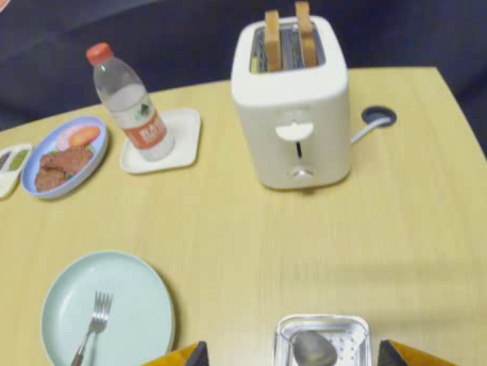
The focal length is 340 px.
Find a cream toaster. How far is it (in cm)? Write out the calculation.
Location: (291, 101)
Opposite edges: (235, 104), (347, 95)
Size in pixels = √((347 − 235)² + (104 − 95)²) = 112 px
Actual size ≈ 11.1 cm
Depth = focal length × actual size / size in pixels = 340 × 11.1 / 112 = 33.7 cm
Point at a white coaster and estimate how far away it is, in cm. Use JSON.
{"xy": [183, 117], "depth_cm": 56.6}
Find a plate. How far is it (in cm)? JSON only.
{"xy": [131, 343], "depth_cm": 33.9}
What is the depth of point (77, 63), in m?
0.63
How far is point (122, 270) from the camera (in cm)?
39.4
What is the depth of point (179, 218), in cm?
44.9
